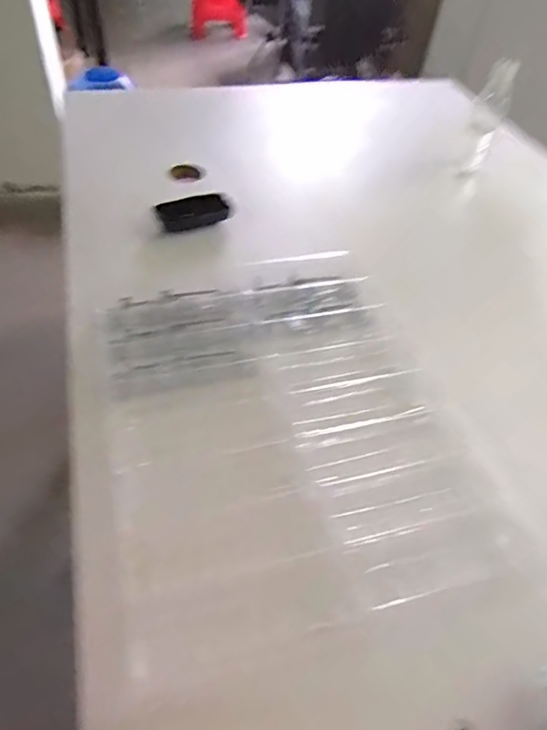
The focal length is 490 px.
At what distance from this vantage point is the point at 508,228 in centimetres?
76.9

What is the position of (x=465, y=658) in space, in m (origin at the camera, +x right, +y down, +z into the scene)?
(0.136, 0.209, 0.349)

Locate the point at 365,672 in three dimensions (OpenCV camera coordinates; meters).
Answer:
(0.067, 0.225, 0.360)

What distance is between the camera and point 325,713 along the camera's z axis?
1.152 ft

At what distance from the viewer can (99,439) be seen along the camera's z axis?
1.528ft

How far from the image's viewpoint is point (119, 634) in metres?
0.371

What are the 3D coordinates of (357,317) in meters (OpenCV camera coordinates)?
(0.101, -0.058, 0.597)

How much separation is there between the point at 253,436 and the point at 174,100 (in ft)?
2.806

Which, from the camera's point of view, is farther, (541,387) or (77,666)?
(541,387)

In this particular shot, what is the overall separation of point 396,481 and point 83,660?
291 mm

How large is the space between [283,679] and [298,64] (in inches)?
98.28

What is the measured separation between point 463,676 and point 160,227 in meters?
0.611

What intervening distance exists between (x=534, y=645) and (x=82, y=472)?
0.391 m

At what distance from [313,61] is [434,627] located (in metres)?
2.406

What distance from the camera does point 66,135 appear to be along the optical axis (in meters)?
0.904

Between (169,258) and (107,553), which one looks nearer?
(107,553)

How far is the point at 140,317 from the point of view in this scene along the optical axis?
56.5 centimetres

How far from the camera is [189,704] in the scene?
1.160 ft

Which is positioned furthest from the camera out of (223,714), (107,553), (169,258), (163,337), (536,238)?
(536,238)

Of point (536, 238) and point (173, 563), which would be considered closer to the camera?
point (173, 563)

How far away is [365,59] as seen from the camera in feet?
6.892

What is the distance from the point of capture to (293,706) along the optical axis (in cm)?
35.6

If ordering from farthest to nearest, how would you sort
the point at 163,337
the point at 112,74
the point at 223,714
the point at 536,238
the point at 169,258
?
1. the point at 112,74
2. the point at 536,238
3. the point at 169,258
4. the point at 163,337
5. the point at 223,714
